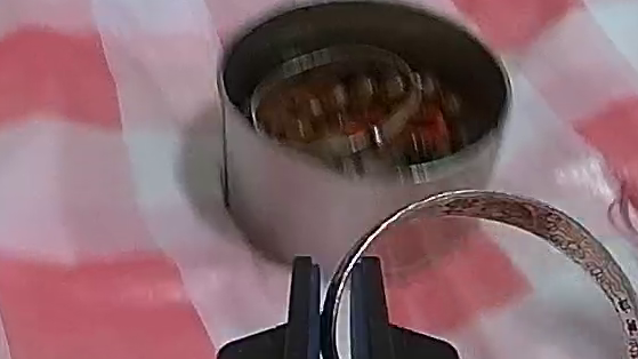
Prompt: Does the metal tin at x=293, y=201 surpass 20 cm in width? (Y/N)
Response: N

